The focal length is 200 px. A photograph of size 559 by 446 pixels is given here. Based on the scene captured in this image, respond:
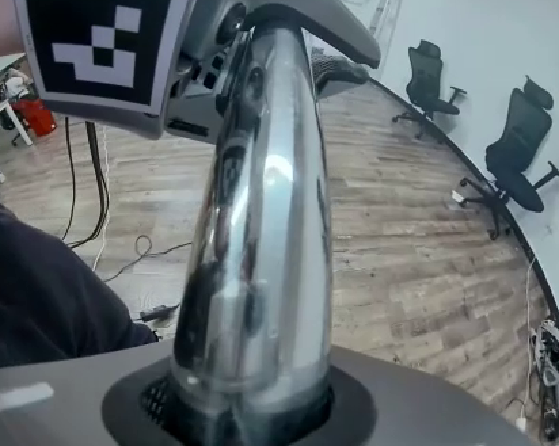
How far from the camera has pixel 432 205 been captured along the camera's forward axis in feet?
4.696

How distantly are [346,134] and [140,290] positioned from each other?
207.9 cm

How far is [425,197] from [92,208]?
2.422 meters

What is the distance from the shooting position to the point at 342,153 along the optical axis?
1.662 meters

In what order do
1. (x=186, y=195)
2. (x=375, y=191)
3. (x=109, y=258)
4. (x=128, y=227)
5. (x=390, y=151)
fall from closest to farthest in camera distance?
(x=109, y=258), (x=128, y=227), (x=186, y=195), (x=375, y=191), (x=390, y=151)

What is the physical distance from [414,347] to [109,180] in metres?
2.128

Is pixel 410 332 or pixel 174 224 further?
pixel 174 224

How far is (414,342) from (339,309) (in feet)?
1.356

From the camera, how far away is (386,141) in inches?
76.19

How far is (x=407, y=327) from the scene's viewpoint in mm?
856

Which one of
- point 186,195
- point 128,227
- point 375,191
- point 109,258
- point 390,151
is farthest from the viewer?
point 390,151

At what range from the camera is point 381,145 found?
186.5cm

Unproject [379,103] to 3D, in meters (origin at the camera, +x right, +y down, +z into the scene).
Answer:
(1.517, -1.757, 2.719)

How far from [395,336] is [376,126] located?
213.6 centimetres

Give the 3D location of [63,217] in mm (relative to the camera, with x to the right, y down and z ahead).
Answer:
(-1458, -55, 928)

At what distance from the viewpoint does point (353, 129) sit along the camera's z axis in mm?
1998

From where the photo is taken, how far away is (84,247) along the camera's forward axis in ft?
2.759

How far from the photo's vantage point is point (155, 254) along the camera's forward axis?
0.906 metres

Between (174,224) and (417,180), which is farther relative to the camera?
(417,180)

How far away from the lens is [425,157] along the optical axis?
1.885 metres

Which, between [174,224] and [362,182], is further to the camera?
[362,182]

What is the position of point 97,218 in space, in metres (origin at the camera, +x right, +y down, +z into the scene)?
(-1.125, -0.037, 0.965)

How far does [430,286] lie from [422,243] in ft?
0.957
